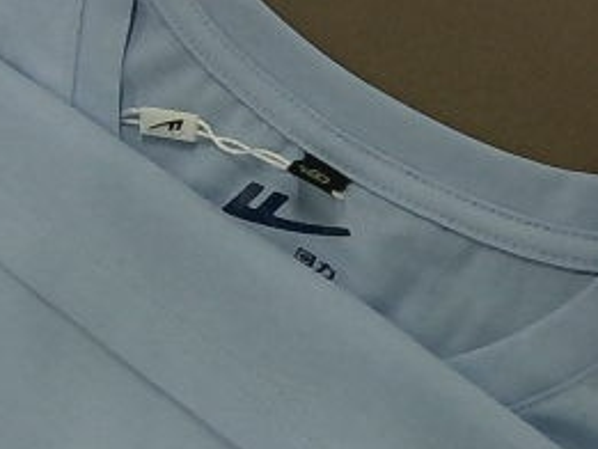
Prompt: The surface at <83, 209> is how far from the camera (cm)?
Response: Approximately 31.2 centimeters

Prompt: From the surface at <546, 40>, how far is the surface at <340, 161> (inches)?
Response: Approximately 2.5 inches

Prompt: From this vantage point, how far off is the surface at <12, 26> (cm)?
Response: Approximately 32.7 centimeters

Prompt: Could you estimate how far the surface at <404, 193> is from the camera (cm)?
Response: Approximately 28.7 centimeters

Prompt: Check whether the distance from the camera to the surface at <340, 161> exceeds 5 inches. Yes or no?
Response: Yes

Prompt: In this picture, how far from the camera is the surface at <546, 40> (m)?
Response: Approximately 0.281 meters

